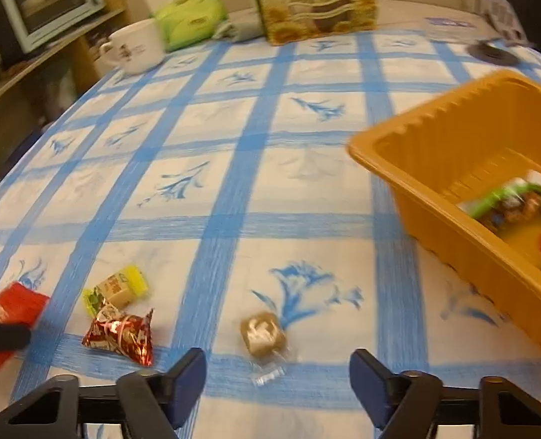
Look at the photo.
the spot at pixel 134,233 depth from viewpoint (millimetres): 287
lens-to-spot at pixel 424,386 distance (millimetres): 78
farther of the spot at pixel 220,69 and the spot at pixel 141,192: spot at pixel 220,69
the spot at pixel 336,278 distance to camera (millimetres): 222
